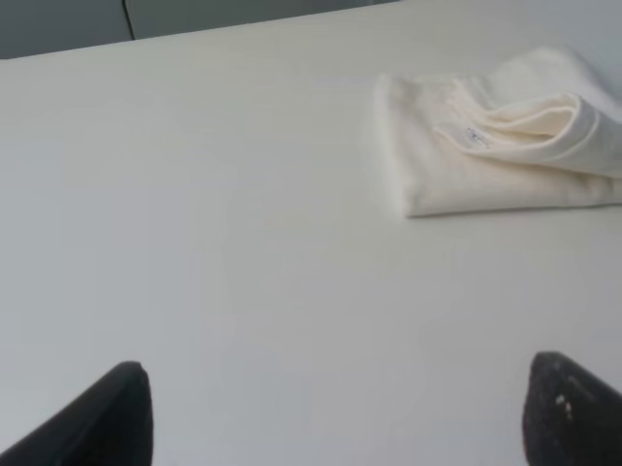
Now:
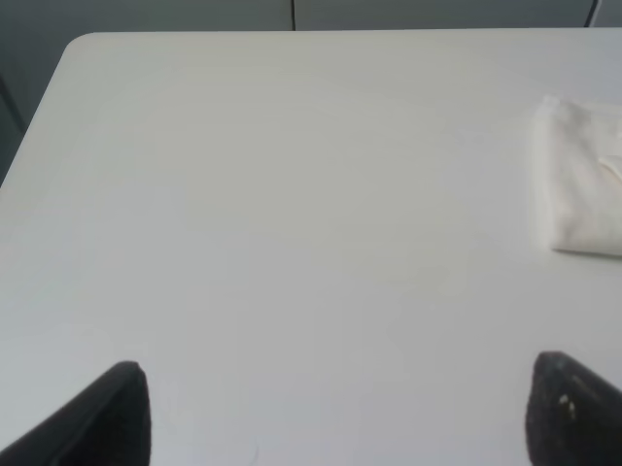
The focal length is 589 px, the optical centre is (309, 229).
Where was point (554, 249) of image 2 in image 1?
[407, 216]
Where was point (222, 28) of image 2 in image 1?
[56, 46]
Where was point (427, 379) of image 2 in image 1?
[317, 359]
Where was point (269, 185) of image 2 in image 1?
[137, 206]
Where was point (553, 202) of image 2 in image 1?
[400, 174]
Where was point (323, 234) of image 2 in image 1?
[199, 244]
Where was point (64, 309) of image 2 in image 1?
out of view
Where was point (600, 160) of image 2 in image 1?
[433, 129]
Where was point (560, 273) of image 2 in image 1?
[415, 238]
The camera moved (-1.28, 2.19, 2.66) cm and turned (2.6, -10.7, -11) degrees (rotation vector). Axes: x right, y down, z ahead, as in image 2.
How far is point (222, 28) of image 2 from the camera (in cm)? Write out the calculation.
Same point in image 1: (56, 46)
Lens distortion: small
Corrected for the turn = (56, 46) rotated by (-2.6, 10.7, 11) degrees = (213, 52)
Parallax in y = 52 - 28 = 24 px
Pixels from centre = 52 - 229 = -177 px
Depth = (focal length * move down - pixels from centre * move ahead) / parallax = (589 * 2.19 - (-177) * 2.66) / 24 = (1289.91 - (-470.82)) / 24 = 1760.73 / 24 = 73.4 cm
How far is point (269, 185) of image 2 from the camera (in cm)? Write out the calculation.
Same point in image 1: (137, 206)
Lens distortion: small
Corrected for the turn = (137, 206) rotated by (-2.6, 10.7, 11) degrees = (256, 212)
Parallax in y = 212 - 185 = 27 px
Pixels from centre = 212 - 229 = -17 px
Depth = (focal length * move down - pixels from centre * move ahead) / parallax = (589 * 2.19 - (-17) * 2.66) / 27 = (1289.91 - (-45.22)) / 27 = 1335.13 / 27 = 49.4 cm
